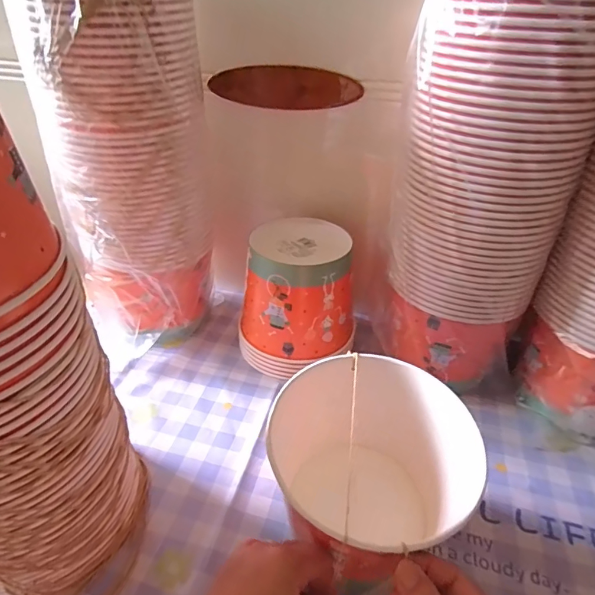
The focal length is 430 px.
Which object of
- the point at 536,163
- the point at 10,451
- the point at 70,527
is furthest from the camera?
the point at 536,163

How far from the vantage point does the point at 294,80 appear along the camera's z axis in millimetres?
533

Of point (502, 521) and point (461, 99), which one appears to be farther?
point (502, 521)

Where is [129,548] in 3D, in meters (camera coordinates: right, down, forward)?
(-0.153, 0.228, 0.393)

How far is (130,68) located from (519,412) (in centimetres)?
57.2

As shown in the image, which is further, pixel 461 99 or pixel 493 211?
pixel 493 211

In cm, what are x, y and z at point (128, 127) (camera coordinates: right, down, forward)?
(-16.9, -17.0, 43.2)

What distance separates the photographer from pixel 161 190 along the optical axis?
48.1cm

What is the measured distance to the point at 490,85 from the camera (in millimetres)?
342

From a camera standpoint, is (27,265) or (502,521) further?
(502,521)

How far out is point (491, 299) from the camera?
0.449m

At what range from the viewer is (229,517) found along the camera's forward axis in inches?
16.49

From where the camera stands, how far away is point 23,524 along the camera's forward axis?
1.017 feet

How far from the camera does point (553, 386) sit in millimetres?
479

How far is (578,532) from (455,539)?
0.395ft

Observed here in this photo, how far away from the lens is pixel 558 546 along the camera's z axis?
0.405 metres

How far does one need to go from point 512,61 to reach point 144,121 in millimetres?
335

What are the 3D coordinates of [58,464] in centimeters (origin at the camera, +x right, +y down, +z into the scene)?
(-16.9, 11.8, 30.6)

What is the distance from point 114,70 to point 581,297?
49.1cm

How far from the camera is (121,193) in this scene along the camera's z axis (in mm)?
455

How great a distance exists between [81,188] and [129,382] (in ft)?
0.809

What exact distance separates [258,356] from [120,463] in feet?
0.777

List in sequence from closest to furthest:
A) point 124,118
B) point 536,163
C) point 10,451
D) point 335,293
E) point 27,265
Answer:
point 27,265, point 10,451, point 536,163, point 124,118, point 335,293
